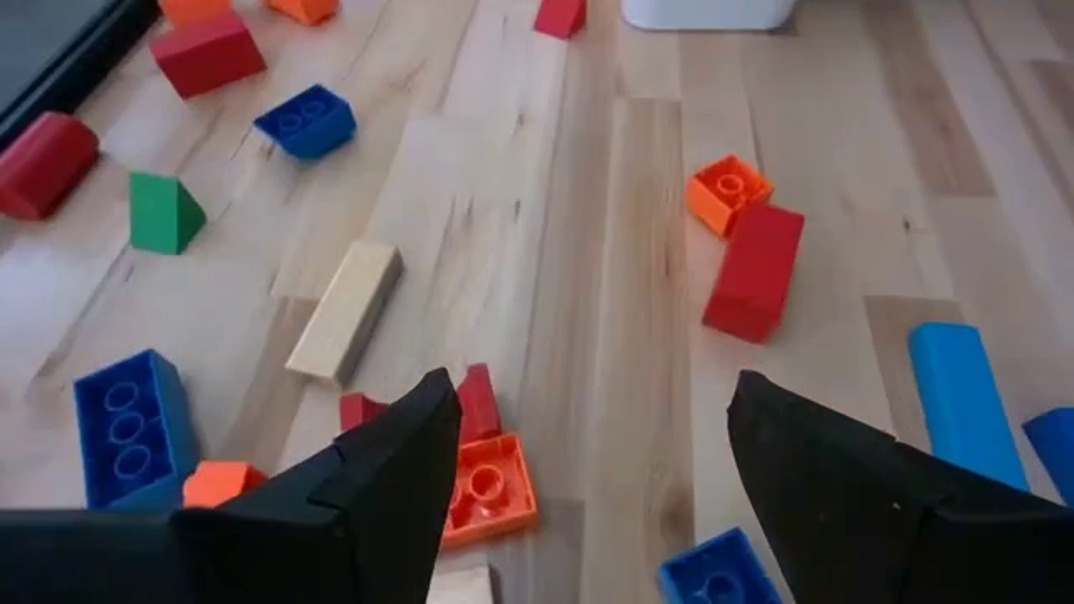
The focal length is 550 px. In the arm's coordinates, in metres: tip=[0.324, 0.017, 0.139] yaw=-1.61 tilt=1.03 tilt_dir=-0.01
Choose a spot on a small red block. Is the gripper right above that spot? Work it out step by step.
Small red block: at (475, 403)
Going straight down, the gripper lands at: (582, 563)
Offset right in the picture ≈ -0.040 m
Offset up in the picture ≈ 0.049 m
Picture right, in the arm's axes = (cos(yaw), sin(yaw)) = (cos(-1.61), sin(-1.61)) = (-0.039, -0.999)
Picture up, in the arm's axes = (-sin(yaw), cos(yaw)) = (0.999, -0.039)
Move = offset right × picture right + offset up × picture up = -0.040 × (-0.039, -0.999) + 0.049 × (0.999, -0.039) = (0.051, 0.038) m
Goal = tip + move = (0.324, 0.017) + (0.051, 0.038) = (0.375, 0.055) m
Distance to move = √(0.051² + 0.038²) = 0.064 m
Lined up (within 0.02 m)? 0.064 ≥ 0.02, so no
